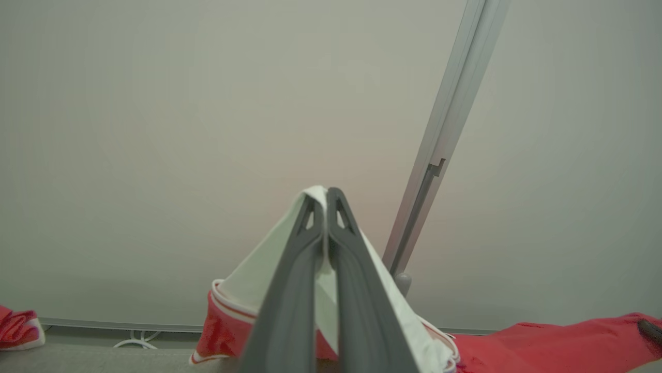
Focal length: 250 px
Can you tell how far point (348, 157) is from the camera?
~42.8 cm
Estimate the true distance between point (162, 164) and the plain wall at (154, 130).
~5.5 cm
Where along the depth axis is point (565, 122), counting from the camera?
~44.9 cm
